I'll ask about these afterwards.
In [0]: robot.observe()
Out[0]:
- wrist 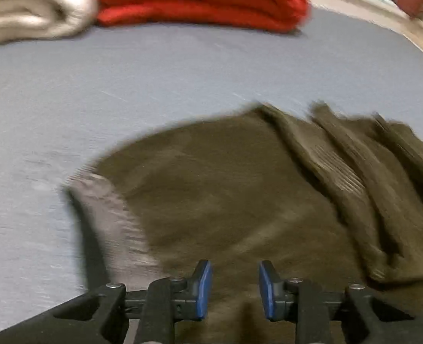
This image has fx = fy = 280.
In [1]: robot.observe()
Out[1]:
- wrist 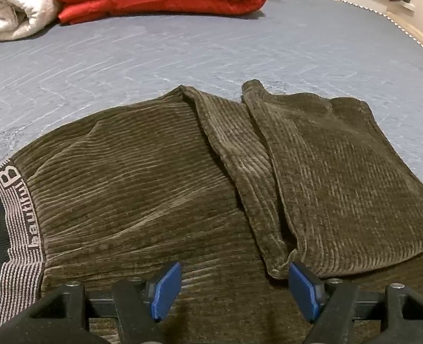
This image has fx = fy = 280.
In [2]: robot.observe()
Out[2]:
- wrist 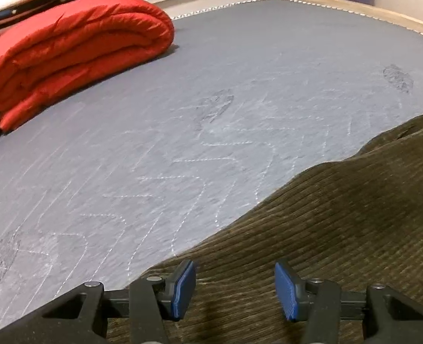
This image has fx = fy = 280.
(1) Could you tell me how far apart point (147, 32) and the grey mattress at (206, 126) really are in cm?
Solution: I'd say 44.5 cm.
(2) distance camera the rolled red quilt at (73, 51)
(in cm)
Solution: I'd say 62.9 cm.
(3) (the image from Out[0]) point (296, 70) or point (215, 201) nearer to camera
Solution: Point (215, 201).
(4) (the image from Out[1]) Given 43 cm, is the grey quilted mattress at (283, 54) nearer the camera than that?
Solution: No
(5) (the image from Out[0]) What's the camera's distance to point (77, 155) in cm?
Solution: Point (77, 155) sits about 34.7 cm away.
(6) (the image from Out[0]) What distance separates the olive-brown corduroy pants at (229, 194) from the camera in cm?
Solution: Roughly 29.8 cm from the viewpoint.
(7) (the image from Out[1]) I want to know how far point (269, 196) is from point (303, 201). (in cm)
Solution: Somewhere around 3.0 cm.
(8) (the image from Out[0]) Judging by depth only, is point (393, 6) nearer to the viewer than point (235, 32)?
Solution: No
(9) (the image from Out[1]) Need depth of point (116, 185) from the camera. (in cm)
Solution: Estimated at 27.2 cm.
